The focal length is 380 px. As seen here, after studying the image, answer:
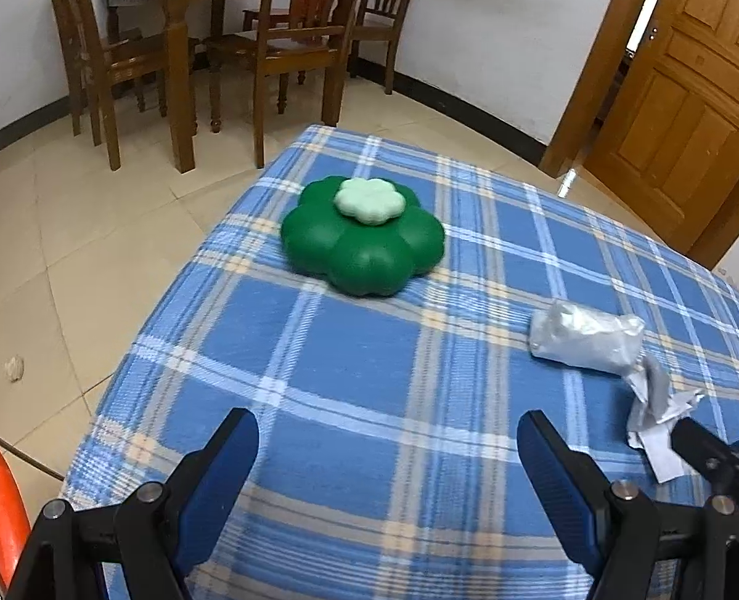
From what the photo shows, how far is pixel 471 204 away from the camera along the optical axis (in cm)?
28.5

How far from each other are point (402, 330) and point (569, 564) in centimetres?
14.4

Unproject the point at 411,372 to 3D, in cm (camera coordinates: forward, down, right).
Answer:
(17.8, 3.5, 2.0)

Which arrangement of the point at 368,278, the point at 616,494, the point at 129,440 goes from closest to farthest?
the point at 616,494 → the point at 129,440 → the point at 368,278

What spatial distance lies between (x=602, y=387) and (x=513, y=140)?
5.932 feet

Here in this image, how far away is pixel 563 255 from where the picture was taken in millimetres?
263

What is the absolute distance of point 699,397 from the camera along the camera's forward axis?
150 mm

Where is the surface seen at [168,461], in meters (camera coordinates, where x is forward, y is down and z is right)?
(0.131, 0.065, -0.084)

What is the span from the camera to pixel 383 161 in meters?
0.306

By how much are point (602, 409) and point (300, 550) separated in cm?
17.1

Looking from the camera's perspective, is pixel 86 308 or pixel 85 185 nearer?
pixel 86 308

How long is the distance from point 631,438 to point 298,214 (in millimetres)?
223

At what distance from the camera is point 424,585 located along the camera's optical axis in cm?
11.4

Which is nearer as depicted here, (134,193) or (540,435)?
(540,435)

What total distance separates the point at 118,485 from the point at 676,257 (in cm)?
49.5

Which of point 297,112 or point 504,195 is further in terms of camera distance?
point 297,112

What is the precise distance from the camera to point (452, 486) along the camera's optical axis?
143mm

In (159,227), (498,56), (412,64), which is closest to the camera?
(159,227)

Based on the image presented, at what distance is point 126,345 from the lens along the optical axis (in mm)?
758

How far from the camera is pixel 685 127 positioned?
1.195 m

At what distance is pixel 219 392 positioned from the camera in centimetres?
15.6

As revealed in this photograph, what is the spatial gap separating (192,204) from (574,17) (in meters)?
1.703

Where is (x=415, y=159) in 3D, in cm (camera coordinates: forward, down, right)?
(31.7, -12.5, 4.0)
